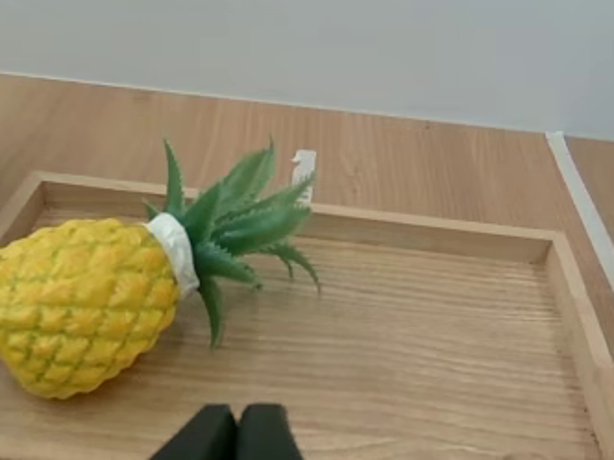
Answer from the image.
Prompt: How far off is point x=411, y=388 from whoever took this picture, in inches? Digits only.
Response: 11.0

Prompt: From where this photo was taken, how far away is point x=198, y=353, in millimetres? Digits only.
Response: 285

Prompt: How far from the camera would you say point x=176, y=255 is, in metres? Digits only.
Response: 0.258

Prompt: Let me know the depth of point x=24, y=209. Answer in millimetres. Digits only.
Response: 332

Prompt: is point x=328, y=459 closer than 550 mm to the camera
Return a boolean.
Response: True

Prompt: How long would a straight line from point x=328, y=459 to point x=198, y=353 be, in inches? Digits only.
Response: 2.7

